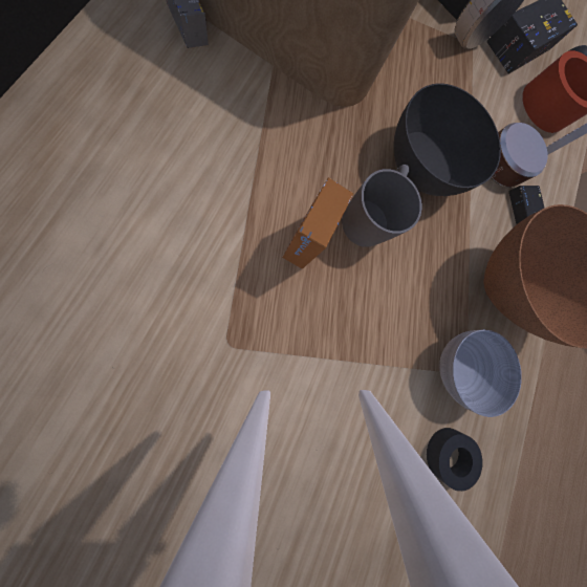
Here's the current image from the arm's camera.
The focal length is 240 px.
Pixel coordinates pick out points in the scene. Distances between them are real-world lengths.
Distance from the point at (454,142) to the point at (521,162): 97 mm
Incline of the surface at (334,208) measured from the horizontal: 0°
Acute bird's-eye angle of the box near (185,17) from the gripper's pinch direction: 65°
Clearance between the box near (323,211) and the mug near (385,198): 20 mm
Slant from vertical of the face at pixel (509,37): 0°
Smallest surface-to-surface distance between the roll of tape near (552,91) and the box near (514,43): 30 mm
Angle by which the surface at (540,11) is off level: 0°
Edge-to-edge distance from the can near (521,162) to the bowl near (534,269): 83 mm
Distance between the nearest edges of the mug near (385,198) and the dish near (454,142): 7 mm
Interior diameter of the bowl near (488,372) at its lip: 93 mm
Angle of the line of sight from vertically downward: 14°
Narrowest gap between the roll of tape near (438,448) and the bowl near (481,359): 31 mm
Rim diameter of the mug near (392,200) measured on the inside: 67 mm
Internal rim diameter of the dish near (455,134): 134 mm
